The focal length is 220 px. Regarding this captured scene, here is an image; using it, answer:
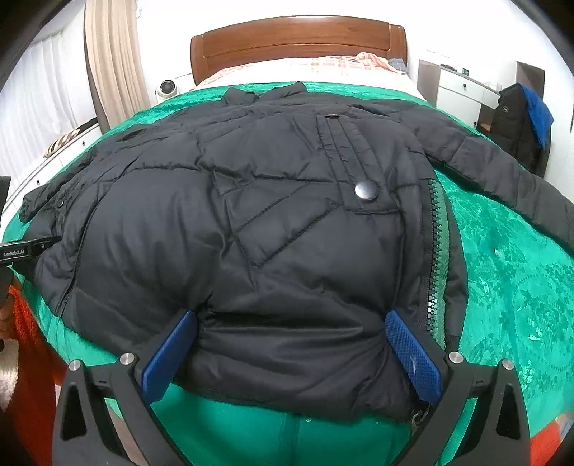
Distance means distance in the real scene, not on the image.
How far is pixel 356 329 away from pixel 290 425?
0.193ft

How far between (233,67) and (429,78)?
149.2 centimetres

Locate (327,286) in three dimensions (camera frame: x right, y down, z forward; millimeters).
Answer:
(17, 19, 99)

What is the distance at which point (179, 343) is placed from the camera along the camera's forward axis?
3.24 inches

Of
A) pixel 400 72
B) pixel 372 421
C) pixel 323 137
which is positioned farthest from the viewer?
pixel 400 72

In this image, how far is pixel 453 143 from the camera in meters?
0.20

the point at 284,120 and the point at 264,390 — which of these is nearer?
the point at 264,390

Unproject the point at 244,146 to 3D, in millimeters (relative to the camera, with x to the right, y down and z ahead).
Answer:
(-36, -77, 159)

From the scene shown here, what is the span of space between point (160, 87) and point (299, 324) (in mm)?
2467

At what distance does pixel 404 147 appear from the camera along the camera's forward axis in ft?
0.48

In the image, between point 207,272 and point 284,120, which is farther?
point 284,120

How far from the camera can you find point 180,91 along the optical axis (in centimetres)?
160.2

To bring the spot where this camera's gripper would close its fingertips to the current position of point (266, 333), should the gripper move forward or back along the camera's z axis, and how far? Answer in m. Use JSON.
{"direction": "back", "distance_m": 0.033}

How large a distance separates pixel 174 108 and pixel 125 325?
861mm

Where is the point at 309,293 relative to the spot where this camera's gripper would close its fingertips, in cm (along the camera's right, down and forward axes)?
(0.8, -1.5, -3.2)

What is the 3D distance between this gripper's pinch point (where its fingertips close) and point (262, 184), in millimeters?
76

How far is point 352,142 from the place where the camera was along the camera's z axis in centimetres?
15.5

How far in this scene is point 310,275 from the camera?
0.10 meters

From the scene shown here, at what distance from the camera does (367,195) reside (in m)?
0.12

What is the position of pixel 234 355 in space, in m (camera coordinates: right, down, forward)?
(-0.026, 0.052, 0.094)

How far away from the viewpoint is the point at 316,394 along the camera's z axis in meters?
0.08

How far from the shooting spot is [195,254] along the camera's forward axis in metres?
0.11

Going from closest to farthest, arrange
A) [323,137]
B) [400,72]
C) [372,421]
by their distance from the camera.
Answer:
[372,421]
[323,137]
[400,72]

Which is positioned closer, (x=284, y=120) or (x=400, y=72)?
(x=284, y=120)

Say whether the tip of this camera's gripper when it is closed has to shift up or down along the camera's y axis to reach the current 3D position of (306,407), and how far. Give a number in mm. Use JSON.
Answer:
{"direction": "down", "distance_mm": 37}

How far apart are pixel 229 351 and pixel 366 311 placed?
69mm

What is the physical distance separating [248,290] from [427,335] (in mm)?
82
